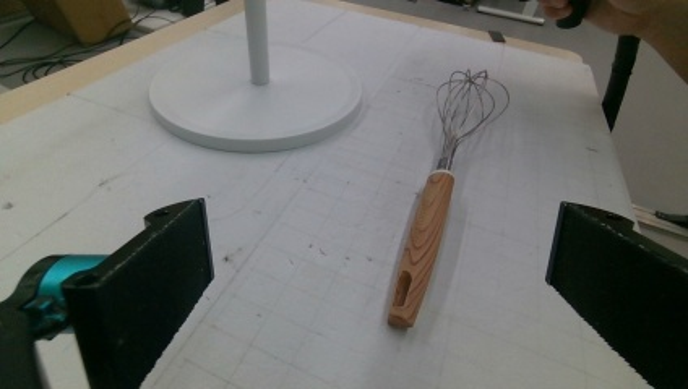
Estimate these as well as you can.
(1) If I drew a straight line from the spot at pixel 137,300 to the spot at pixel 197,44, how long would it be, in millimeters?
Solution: distance from the spot at pixel 137,300 to the spot at pixel 197,44 is roughly 449 millimeters
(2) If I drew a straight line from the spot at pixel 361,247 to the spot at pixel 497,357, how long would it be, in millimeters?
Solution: distance from the spot at pixel 361,247 to the spot at pixel 497,357 is roughly 99 millimeters
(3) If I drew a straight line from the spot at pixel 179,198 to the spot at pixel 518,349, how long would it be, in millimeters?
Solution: distance from the spot at pixel 179,198 to the spot at pixel 518,349 is roughly 235 millimeters
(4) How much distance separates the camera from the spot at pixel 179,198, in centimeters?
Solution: The distance between the lens and the spot at pixel 179,198 is 24.9 centimeters.
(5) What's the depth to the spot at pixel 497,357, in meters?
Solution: The spot at pixel 497,357 sits 0.188 meters from the camera.
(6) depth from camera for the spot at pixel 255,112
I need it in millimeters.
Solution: The distance from the camera to the spot at pixel 255,112 is 317 millimeters.
